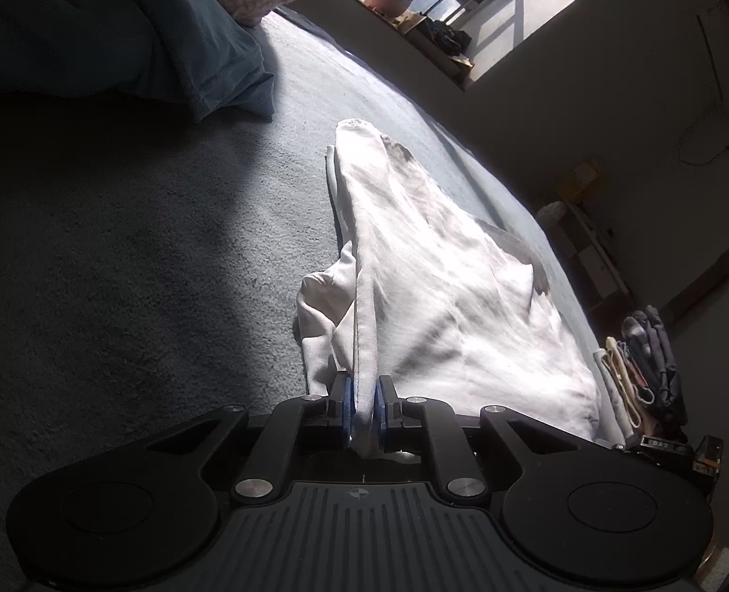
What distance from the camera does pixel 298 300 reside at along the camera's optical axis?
0.161 metres

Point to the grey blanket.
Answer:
[143,271]

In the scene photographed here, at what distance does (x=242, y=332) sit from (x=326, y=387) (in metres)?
0.040

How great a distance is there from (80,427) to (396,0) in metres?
1.972

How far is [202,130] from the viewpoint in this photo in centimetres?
18.8

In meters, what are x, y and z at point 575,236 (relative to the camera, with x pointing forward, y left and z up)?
(1.479, -0.998, 0.284)

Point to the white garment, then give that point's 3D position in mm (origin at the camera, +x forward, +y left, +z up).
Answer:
(430, 281), at (224, -42, 9)

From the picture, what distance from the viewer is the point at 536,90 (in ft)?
4.391

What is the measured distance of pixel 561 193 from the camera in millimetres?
1602

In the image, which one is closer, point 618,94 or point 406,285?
point 406,285

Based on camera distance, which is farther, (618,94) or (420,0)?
(420,0)

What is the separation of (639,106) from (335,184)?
2054mm

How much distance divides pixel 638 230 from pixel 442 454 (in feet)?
6.960

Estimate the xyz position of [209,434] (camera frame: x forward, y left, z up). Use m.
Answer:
(0.083, 0.040, -0.036)

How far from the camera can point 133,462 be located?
59mm

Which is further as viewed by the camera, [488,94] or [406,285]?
[488,94]

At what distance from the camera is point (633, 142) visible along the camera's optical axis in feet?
4.783

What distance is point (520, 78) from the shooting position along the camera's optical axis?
1.307 meters

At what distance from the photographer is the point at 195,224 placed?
5.86 inches
